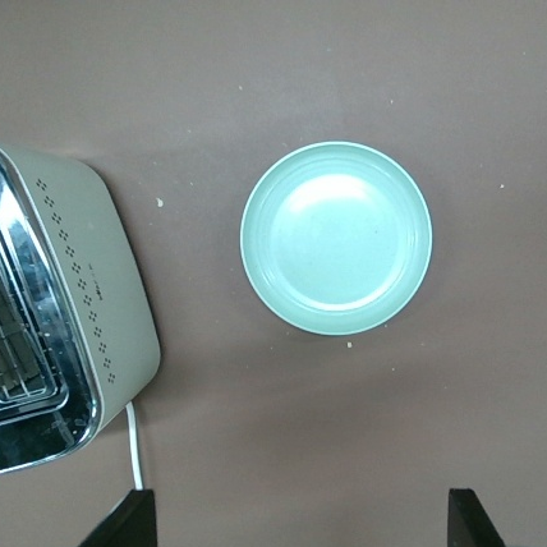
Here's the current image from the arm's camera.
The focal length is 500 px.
**Turning the photo upside down by spinning it 180 degrees, on which side would the toaster appear, right or left?
(A) right
(B) left**
A

**If the camera pans left, will the toaster drift toward the middle of the frame?
(A) no
(B) yes**
B

